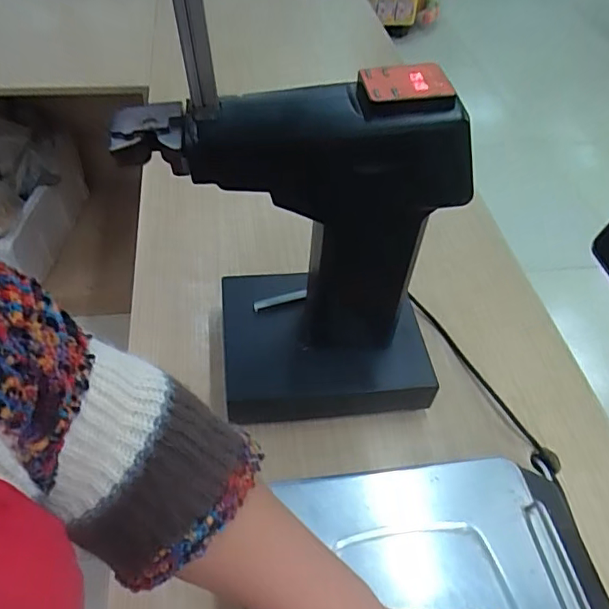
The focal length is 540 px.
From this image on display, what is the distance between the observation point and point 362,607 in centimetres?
35.1

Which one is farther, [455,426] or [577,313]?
[577,313]

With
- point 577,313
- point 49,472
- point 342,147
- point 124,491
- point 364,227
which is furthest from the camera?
point 577,313

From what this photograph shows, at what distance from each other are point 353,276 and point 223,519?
316mm

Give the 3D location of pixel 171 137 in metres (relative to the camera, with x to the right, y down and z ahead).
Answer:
(-0.110, -0.138, 0.446)

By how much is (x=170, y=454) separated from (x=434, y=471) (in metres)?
0.294

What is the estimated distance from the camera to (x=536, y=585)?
46.9 cm

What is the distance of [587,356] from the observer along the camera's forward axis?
1.825 meters

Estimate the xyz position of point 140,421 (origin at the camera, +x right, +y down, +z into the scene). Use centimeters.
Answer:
(-9.5, 6.8, 31.3)

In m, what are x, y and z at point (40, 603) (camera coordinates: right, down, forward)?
(-0.116, 0.131, 0.236)

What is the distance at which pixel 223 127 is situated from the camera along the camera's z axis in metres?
0.456

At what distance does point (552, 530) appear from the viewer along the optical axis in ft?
1.604

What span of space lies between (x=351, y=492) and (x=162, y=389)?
24.9cm

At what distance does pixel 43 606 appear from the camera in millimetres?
238

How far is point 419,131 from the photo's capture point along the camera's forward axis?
44.5cm

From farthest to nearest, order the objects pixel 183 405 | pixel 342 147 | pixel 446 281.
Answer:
pixel 446 281 > pixel 342 147 > pixel 183 405

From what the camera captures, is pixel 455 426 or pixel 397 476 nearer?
pixel 397 476

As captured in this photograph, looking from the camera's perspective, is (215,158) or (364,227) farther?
(364,227)

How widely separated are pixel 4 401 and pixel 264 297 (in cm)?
48.3

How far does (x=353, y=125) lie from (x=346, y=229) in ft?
0.327

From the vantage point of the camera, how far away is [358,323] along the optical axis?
63.3 cm

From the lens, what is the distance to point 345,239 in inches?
20.69

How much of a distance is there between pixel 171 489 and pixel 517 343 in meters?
0.596
